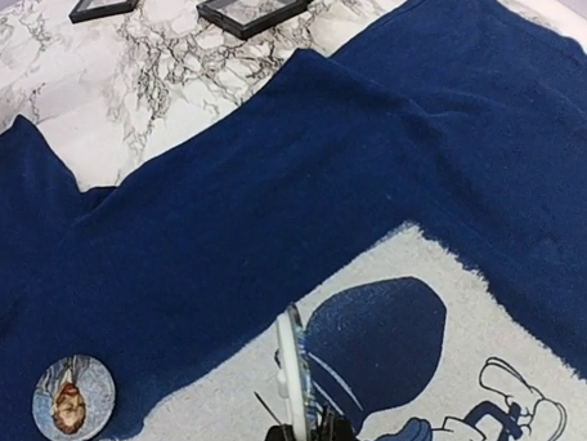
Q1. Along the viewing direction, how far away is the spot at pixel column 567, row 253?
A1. approximately 0.202m

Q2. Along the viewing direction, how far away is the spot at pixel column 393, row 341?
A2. approximately 0.186m

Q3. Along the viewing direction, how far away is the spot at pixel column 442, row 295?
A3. approximately 0.196m

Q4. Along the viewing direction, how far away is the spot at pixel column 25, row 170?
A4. approximately 0.255m

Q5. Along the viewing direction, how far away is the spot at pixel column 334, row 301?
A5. approximately 0.198m

